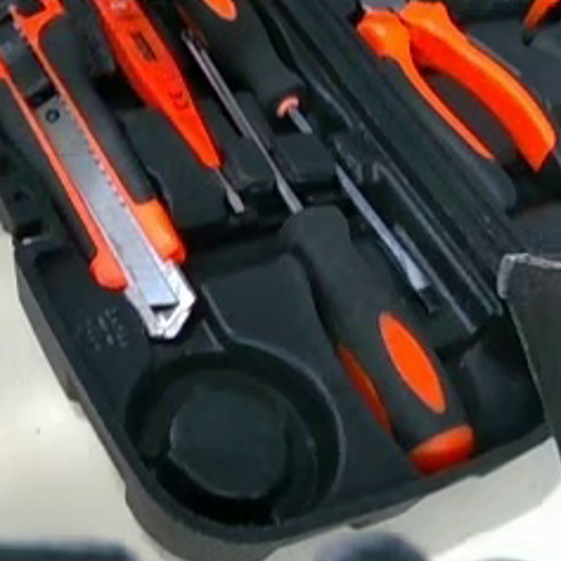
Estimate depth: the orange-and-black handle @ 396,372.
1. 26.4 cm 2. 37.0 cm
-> 1
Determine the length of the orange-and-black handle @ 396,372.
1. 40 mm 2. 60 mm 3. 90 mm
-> 3
